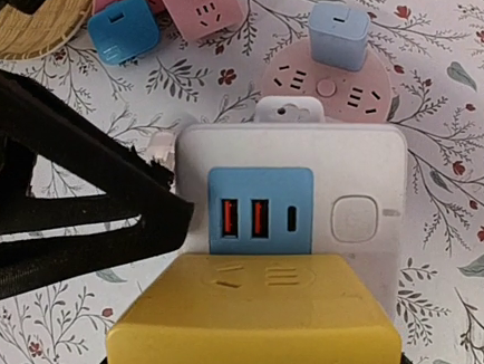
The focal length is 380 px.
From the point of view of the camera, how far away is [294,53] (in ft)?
0.94

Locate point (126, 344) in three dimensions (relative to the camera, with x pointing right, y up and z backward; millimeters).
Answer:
(-23, -32, -68)

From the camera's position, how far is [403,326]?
24.7cm

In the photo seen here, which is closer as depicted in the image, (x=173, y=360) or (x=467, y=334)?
(x=173, y=360)

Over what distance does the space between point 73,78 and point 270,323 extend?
0.38 m

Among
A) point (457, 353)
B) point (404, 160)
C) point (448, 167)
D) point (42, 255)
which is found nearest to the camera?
point (42, 255)

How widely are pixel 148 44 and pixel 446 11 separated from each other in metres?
0.29

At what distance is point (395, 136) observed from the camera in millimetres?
117

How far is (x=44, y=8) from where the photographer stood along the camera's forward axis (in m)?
0.40

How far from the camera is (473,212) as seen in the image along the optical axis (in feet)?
0.83

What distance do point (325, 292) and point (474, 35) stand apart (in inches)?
12.63

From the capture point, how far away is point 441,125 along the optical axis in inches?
10.84

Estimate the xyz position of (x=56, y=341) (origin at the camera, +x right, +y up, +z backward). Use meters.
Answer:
(-0.170, -0.146, -0.301)

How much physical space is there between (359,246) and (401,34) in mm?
258

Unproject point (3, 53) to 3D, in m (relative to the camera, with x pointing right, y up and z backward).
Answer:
(-0.281, 0.147, -0.367)

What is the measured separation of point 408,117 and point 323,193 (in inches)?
7.98

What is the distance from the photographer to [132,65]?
1.163 ft

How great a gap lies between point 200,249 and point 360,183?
0.06 meters

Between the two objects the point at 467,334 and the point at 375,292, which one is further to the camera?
the point at 467,334

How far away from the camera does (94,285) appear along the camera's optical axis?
30.6 cm

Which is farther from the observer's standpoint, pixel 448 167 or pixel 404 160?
pixel 448 167

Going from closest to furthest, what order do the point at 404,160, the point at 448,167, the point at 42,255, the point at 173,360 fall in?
1. the point at 173,360
2. the point at 42,255
3. the point at 404,160
4. the point at 448,167

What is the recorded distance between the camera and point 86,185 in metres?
0.33
